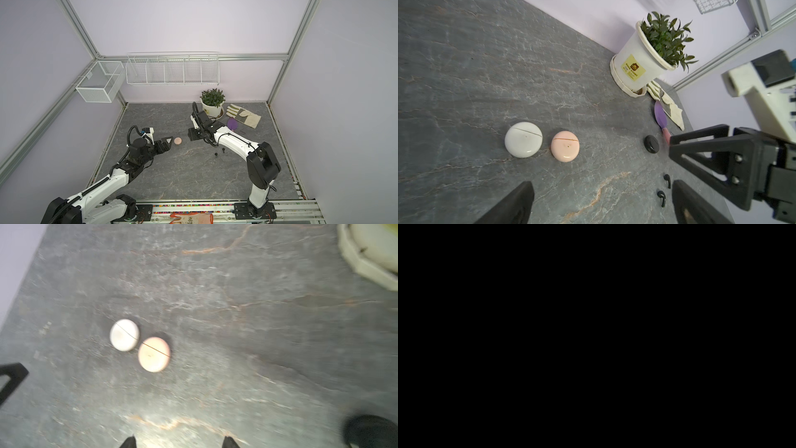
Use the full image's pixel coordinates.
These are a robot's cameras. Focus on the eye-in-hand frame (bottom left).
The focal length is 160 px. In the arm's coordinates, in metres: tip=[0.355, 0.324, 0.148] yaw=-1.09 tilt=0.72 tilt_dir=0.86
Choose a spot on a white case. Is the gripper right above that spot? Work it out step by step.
White case: pixel (124, 334)
Going straight down, the gripper lands at: (208, 412)
Gap right in the picture ≈ -0.127 m
Gap up in the picture ≈ 0.109 m
Picture right, in the arm's axes = (cos(yaw), sin(yaw)) = (cos(-1.09), sin(-1.09)) = (0.462, -0.887)
Picture up, in the arm's axes = (-sin(yaw), cos(yaw)) = (0.887, 0.462)
Move = gap right × picture right + gap up × picture up = -0.127 × (0.462, -0.887) + 0.109 × (0.887, 0.462) = (0.038, 0.163) m
Goal = tip + move = (0.355, 0.324) + (0.038, 0.163) = (0.393, 0.487) m
Distance to move = √(0.038² + 0.163²) = 0.167 m
Lined up (within 0.02 m)? 0.167 ≥ 0.02, so no
